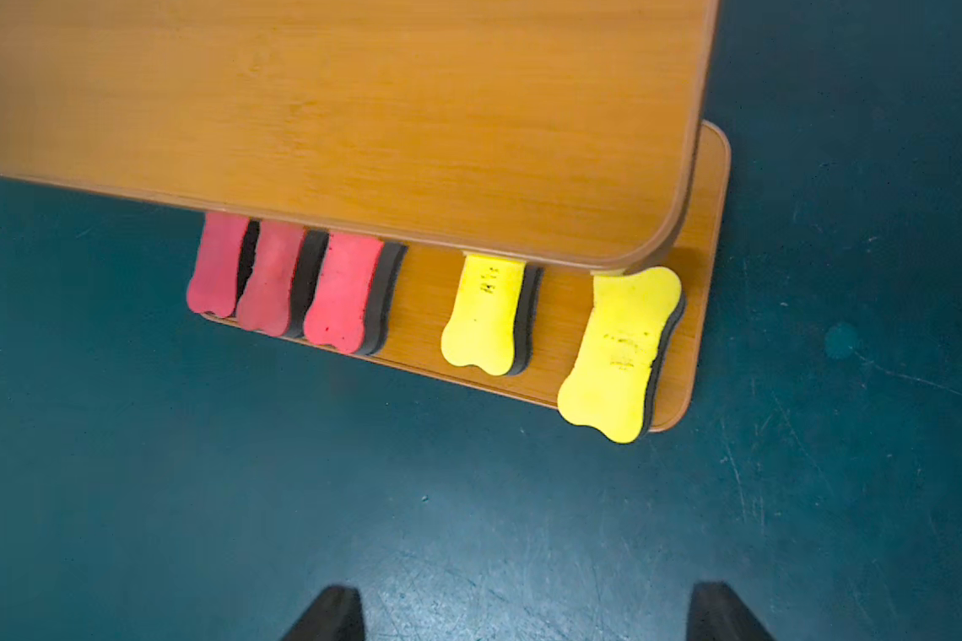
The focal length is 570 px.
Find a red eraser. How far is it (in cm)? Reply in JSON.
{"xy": [214, 284], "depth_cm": 32.1}
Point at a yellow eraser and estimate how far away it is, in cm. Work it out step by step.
Location: (608, 390)
Edge pixels: (583, 337), (659, 360)
Apparent size = √((659 − 583)² + (360 − 337)²) = 79 px
Real size ≈ 3.2 cm
Distance = focal length × real size / apparent size = 570 × 3.2 / 79 = 23.1 cm
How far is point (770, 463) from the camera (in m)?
0.240
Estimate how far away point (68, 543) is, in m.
0.364
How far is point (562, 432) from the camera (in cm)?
27.1
